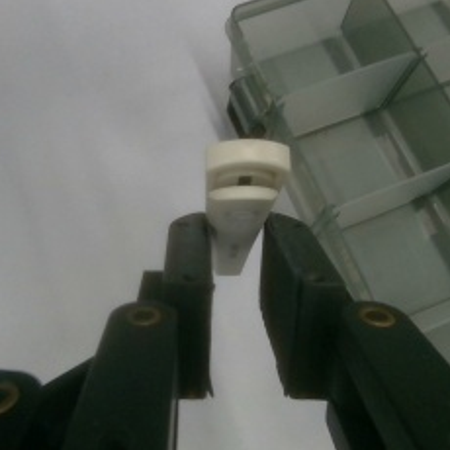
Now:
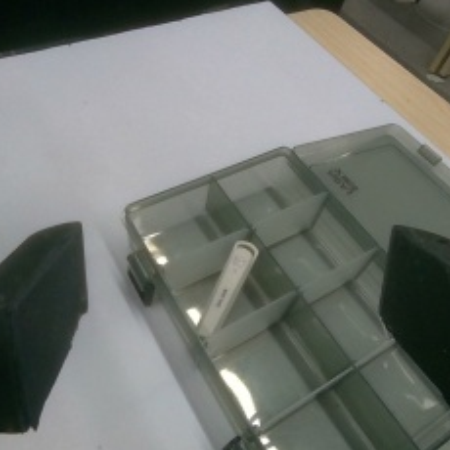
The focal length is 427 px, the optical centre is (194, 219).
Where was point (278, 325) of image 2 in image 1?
[427, 199]
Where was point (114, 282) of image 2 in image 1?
[208, 121]
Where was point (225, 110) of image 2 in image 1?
out of view
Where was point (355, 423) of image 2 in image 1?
out of view
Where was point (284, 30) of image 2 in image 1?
out of view
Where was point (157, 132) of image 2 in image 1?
out of view
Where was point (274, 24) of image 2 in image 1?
out of view
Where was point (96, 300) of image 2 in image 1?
[184, 141]
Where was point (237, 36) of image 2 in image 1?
out of view
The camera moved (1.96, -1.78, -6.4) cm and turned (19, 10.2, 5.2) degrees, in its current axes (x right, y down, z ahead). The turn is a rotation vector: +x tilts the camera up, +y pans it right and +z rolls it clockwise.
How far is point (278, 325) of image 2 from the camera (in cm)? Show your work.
Match in image 1: (427, 199)
Lens distortion: small
Without the rotation = (427, 199) rotated by (-19, -10.2, -5.2) degrees = (345, 323)
Parallax in x = 345 − 278 = 67 px
Pixels from centre = 345 − 194 = 151 px
Depth = (focal length × move right − pixels from centre × move ahead) ÷ parallax = (427 × 1.96 − 151 × (-6.4)) ÷ 67 = (836.92 − (-966.4)) ÷ 67 = 1803.32 ÷ 67 = 26.9 cm
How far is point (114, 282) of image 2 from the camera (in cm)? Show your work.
Match in image 1: (208, 121)
Lens distortion: small
Without the rotation = (208, 121) rotated by (-19, -10.2, -5.2) degrees = (129, 267)
Parallax in x = 129 − 114 = 15 px
Pixels from centre = 129 − 194 = -65 px
Depth = (focal length × move right − pixels from centre × move ahead) ÷ parallax = (427 × 1.96 − (-65) × (-6.4)) ÷ 15 = (836.92 − 416) ÷ 15 = 420.92 ÷ 15 = 28.1 cm
